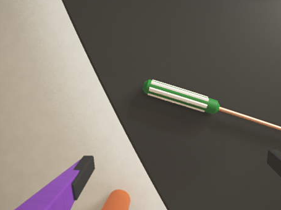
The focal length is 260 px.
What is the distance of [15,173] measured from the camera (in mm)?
1023

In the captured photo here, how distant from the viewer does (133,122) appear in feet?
0.640

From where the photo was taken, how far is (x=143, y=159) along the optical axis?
193mm

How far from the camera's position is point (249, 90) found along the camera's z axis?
0.194 meters

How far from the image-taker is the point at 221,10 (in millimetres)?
199

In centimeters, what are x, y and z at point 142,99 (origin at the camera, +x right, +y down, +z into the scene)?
(0.1, -0.4, 19.6)

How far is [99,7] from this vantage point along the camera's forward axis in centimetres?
20.3

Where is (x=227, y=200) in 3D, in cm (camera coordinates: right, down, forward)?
(6.8, 7.6, 18.8)

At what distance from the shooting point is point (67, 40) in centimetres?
105.4

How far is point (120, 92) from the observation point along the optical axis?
197mm

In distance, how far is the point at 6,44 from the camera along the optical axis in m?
1.065

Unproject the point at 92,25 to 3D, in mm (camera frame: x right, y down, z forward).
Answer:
(-40, -64, 202)
